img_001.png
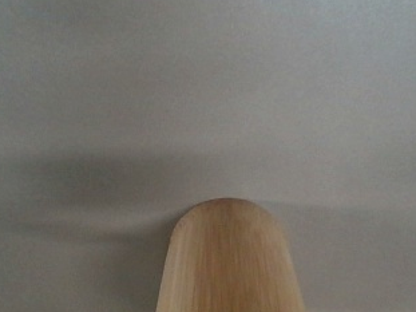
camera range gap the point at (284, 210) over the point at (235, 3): 0.045 m
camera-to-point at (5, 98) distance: 0.313 m
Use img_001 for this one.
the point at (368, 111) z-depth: 0.311 m
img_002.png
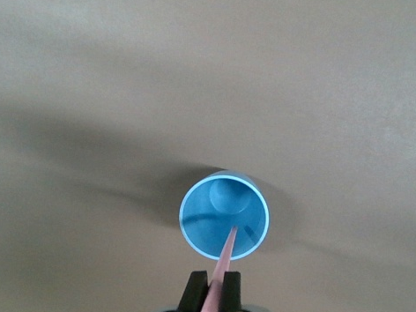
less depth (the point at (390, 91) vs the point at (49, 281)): The point at (390, 91)
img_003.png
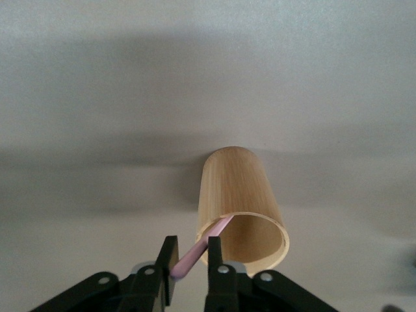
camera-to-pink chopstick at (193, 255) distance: 0.155 m
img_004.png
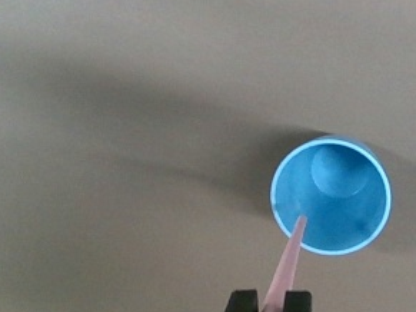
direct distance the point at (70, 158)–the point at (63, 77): 0.071 m
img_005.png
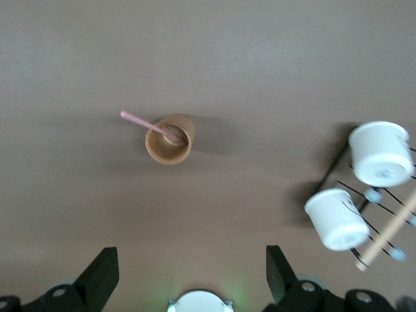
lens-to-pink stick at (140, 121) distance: 0.404 m
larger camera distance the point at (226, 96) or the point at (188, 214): The point at (188, 214)
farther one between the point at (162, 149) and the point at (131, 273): The point at (131, 273)
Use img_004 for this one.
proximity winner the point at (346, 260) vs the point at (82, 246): The point at (346, 260)
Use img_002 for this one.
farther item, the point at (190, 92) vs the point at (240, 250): The point at (190, 92)
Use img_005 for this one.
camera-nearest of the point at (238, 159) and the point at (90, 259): The point at (238, 159)
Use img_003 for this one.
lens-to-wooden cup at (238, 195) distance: 0.221 m
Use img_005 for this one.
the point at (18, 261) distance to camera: 0.697 m
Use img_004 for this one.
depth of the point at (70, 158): 0.523 m
